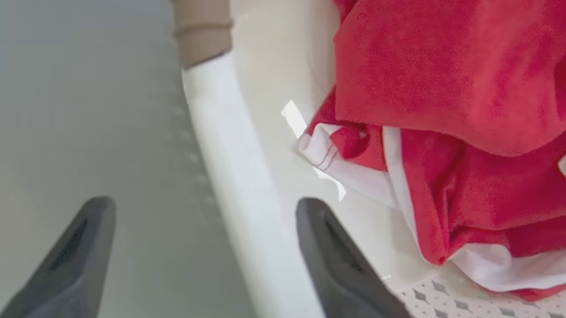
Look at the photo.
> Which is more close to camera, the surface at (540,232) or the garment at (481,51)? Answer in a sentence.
Comparing how far the surface at (540,232) and the garment at (481,51) are from the camera, the nearer is the garment at (481,51).
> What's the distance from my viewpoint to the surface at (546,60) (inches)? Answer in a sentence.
From where the picture was taken, the surface at (546,60) is about 7.0 in away.
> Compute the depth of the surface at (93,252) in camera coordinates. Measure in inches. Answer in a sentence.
Relative to the camera, the surface at (93,252) sits at a depth of 3.4 in.
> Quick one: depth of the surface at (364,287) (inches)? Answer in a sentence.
The depth of the surface at (364,287) is 3.3 in.
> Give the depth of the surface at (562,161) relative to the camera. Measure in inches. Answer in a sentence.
Measured from the camera, the surface at (562,161) is 7.8 in away.
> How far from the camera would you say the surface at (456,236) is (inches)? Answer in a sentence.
The image puts the surface at (456,236) at a depth of 8.5 in.
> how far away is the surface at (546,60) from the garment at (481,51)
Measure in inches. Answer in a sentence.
The real-world distance between the garment at (481,51) and the surface at (546,60) is approximately 1.0 in.
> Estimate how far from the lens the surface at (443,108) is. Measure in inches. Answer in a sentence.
From the lens, the surface at (443,108) is about 7.0 in away.
